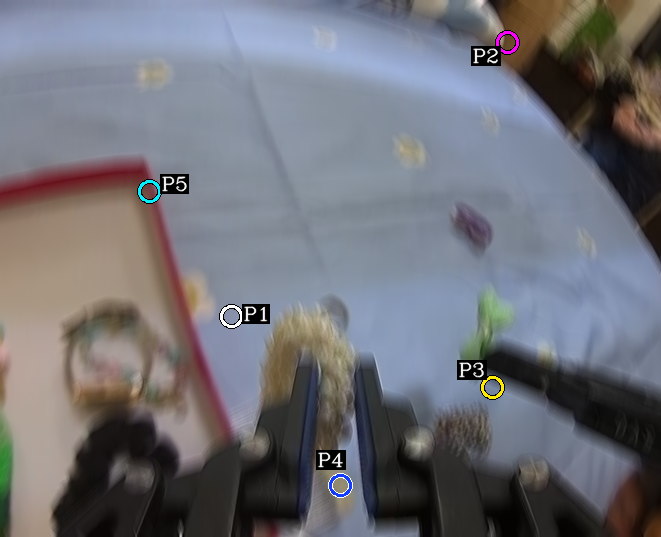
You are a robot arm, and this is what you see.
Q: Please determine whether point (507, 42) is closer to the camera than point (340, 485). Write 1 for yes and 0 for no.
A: 0
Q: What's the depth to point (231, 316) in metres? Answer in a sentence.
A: It's 0.251 m away.
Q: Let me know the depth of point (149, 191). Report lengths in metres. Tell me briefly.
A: 0.265 m from the camera.
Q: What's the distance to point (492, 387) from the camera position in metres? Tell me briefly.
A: 0.288 m or so.
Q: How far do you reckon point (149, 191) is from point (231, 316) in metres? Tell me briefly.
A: Looks like 0.118 m.
